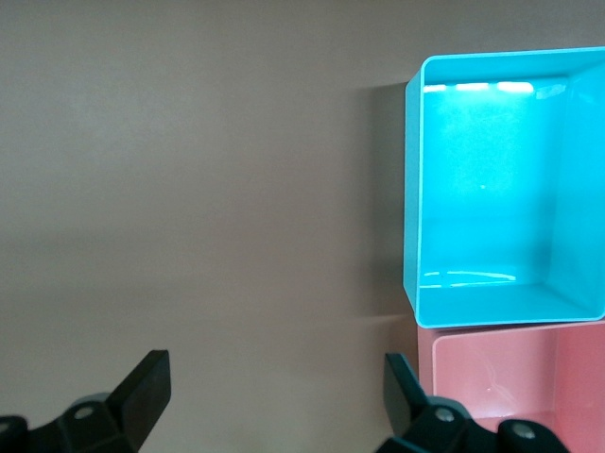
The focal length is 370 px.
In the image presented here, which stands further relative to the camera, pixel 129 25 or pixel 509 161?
pixel 509 161

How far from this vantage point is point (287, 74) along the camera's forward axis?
0.479m

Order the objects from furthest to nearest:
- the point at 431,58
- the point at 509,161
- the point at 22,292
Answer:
the point at 22,292, the point at 509,161, the point at 431,58

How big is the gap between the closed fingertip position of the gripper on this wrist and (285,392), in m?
0.462

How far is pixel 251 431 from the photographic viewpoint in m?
0.594

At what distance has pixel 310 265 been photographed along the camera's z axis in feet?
1.756

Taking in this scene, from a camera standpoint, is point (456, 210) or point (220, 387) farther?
point (220, 387)

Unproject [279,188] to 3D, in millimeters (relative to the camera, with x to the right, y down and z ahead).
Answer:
(-35, -55, 511)

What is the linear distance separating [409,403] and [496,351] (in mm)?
546

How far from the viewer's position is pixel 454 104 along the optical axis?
489 mm

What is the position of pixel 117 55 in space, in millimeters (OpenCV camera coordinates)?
(-244, -226, 473)

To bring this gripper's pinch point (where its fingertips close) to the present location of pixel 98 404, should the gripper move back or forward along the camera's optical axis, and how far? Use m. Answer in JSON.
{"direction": "back", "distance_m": 0.053}

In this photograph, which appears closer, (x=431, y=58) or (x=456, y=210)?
(x=431, y=58)

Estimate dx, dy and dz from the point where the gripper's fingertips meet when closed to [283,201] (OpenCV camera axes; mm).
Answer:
(-20, -97, 351)

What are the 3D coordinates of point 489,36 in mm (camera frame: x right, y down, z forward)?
(239, -249, 470)

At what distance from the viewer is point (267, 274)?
538 mm

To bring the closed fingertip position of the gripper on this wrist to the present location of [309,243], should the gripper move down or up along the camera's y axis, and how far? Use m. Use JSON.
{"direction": "up", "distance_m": 0.038}

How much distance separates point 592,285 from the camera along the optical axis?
17.88 inches

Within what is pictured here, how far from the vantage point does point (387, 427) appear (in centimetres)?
59.3

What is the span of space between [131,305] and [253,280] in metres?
0.189

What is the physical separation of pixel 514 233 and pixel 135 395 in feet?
1.793

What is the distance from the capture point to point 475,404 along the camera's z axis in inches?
23.20

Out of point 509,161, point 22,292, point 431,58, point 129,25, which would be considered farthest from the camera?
point 22,292

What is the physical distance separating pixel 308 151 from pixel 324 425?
0.437m

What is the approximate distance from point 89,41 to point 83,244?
0.276m

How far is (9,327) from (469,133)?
734 mm

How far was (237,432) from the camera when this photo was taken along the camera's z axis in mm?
595
